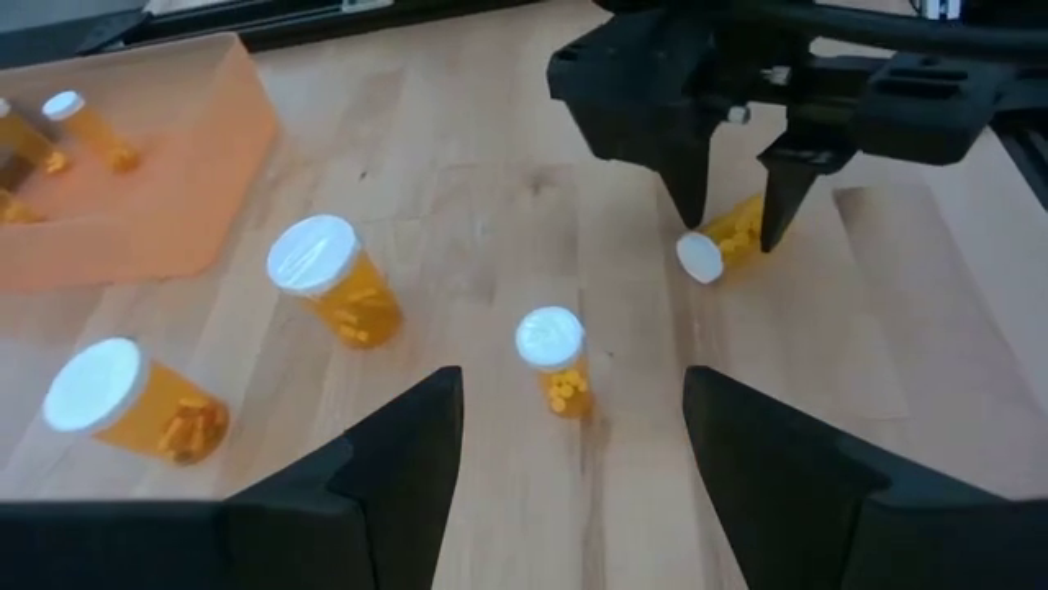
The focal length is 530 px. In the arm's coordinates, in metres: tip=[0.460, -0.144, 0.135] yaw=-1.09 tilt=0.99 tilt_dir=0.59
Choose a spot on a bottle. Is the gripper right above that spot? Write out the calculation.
Bottle: pixel (321, 269)
Going straight down, the gripper lands at: (609, 539)
Offset right in the image ≈ -0.119 m
Offset up in the image ≈ 0.106 m
Image right, in the arm's axes = (cos(yaw), sin(yaw)) = (cos(-1.09), sin(-1.09)) = (0.462, -0.887)
Image up, in the arm's axes = (-sin(yaw), cos(yaw)) = (0.887, 0.462)
Move = offset right · image right + offset up · image up = -0.119 · (0.462, -0.887) + 0.106 · (0.887, 0.462) = (0.039, 0.155) m
Target = tip + move = (0.460, -0.144) + (0.039, 0.155) = (0.499, 0.011) m
Length of the move = √(0.039² + 0.155²) = 0.160 m
Lined up (within 0.02 m)? 0.160 ≥ 0.02, so no
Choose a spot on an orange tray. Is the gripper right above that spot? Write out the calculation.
Orange tray: pixel (136, 226)
Going straight down, the gripper lands at: (609, 539)
Offset right in the image ≈ -0.260 m
Offset up in the image ≈ 0.170 m
Image right, in the arm's axes = (cos(yaw), sin(yaw)) = (cos(-1.09), sin(-1.09)) = (0.462, -0.887)
Image up, in the arm's axes = (-sin(yaw), cos(yaw)) = (0.887, 0.462)
Move = offset right · image right + offset up · image up = -0.260 · (0.462, -0.887) + 0.170 · (0.887, 0.462) = (0.031, 0.309) m
Target = tip + move = (0.460, -0.144) + (0.031, 0.309) = (0.491, 0.165) m
Length of the move = √(0.031² + 0.309²) = 0.311 m
Lined up (within 0.02 m)? 0.311 ≥ 0.02, so no
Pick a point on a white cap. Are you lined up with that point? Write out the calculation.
White cap: pixel (100, 382)
Going straight down, the gripper lands at: (609, 539)
Offset right in the image ≈ -0.215 m
Offset up in the image ≈ 0.058 m
Image right, in the arm's axes = (cos(yaw), sin(yaw)) = (cos(-1.09), sin(-1.09)) = (0.462, -0.887)
Image up, in the arm's axes = (-sin(yaw), cos(yaw)) = (0.887, 0.462)
Move = offset right · image right + offset up · image up = -0.215 · (0.462, -0.887) + 0.058 · (0.887, 0.462) = (-0.048, 0.218) m
Target = tip + move = (0.460, -0.144) + (-0.048, 0.218) = (0.412, 0.074) m
Length of the move = √((-0.048)² + 0.218²) = 0.223 m
Lined up (within 0.02 m)? 0.223 ≥ 0.02, so no
